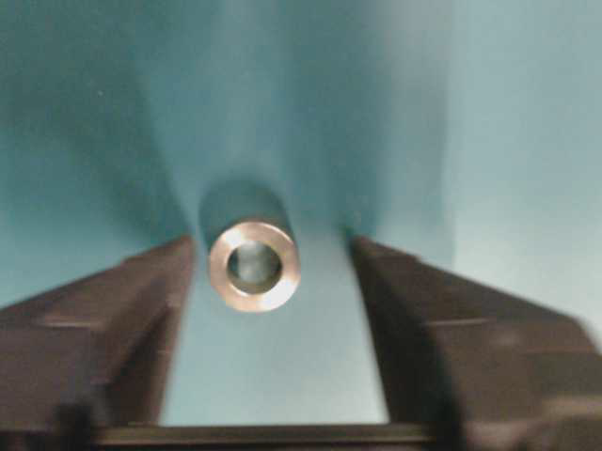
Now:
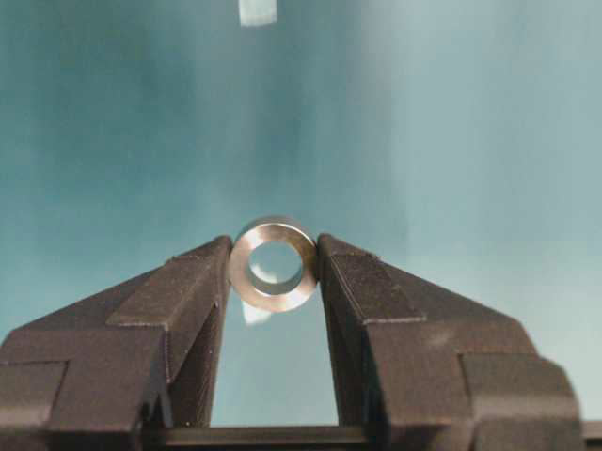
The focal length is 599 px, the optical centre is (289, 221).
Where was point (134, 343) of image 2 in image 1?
on the gripper
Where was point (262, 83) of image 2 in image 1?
[246, 23]
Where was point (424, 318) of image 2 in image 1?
on the gripper
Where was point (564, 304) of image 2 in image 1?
[590, 284]
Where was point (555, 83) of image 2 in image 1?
[601, 25]
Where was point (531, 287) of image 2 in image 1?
[554, 265]
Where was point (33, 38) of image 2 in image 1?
out of view
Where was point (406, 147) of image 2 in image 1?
[418, 102]
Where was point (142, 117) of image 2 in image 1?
[102, 66]
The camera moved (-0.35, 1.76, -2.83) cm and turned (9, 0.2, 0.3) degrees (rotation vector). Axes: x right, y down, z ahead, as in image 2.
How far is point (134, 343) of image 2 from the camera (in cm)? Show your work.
Match in image 1: it moves with the camera, so can't triangulate
Depth ≈ 7.8 cm
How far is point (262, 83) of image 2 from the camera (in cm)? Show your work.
Match in image 1: (246, 23)
Lens distortion: small
Without the rotation = (246, 23) rotated by (-9, -0.2, -0.3) degrees = (245, 123)
Shift in y = 123 - 83 = 40 px
Pixels from centre = 123 - 221 = -98 px
Depth = (focal length × move down - pixels from centre × move ahead) / shift = (599 × 1.76 - (-98) × (-2.83)) / 40 = (1054.24 - 277.34) / 40 = 776.9 / 40 = 19.4 cm
